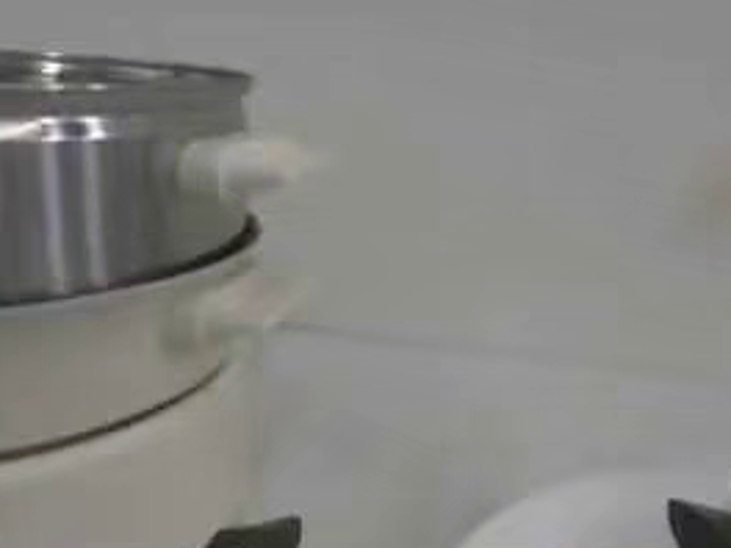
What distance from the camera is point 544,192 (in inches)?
27.03

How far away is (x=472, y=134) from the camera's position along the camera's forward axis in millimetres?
692

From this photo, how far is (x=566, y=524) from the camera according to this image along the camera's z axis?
17.30 inches

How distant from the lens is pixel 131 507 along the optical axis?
0.374m

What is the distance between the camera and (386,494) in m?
0.507

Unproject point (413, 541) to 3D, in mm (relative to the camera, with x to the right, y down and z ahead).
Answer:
(25, 137, 461)

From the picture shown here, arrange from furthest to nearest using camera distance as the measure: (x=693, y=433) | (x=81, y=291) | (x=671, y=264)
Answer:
(x=671, y=264) > (x=693, y=433) > (x=81, y=291)

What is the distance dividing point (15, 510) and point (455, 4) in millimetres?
484

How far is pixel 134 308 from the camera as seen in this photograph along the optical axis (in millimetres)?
351

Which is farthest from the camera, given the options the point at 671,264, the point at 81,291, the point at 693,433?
the point at 671,264

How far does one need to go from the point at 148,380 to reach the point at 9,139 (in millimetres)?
107

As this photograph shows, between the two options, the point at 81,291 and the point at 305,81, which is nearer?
the point at 81,291

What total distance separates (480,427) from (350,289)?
195 millimetres

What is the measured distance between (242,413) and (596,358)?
35.0cm

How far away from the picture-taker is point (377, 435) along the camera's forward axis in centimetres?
57.9

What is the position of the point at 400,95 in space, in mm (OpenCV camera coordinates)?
(28, -135, 703)

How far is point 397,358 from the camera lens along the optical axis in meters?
0.714

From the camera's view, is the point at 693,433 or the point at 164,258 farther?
the point at 693,433

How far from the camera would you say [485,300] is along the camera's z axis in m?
0.718

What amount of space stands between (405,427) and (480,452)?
58mm

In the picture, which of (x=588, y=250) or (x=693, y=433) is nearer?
(x=693, y=433)

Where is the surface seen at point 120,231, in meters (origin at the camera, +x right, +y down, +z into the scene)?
(-0.090, -0.016, 0.348)

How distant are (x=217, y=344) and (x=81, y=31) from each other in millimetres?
492
